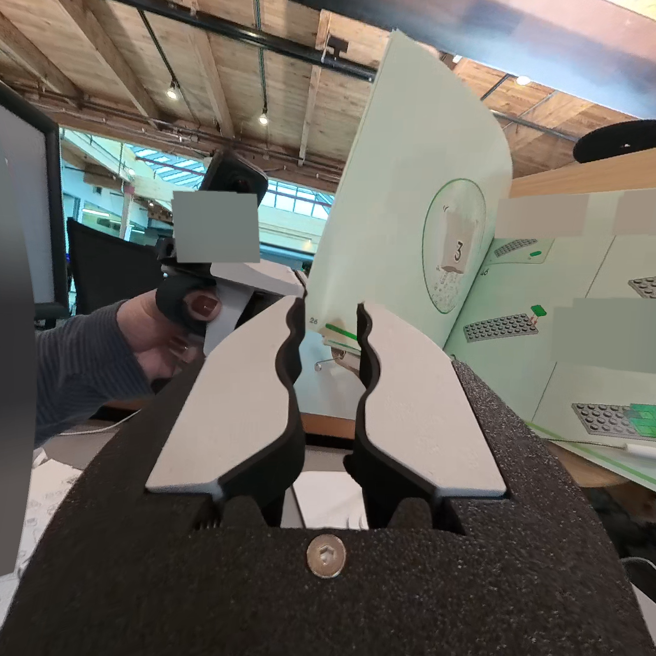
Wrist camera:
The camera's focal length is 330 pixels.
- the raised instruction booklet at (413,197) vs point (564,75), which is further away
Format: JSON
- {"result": "point (564,75)"}
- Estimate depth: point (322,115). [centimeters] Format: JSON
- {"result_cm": 457.5}
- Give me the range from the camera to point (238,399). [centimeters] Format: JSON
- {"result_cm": 8.1}
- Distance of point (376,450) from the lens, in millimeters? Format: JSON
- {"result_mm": 69}
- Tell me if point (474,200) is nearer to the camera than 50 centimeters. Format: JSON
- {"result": true}
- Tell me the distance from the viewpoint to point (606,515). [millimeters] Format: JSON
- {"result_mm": 1916}
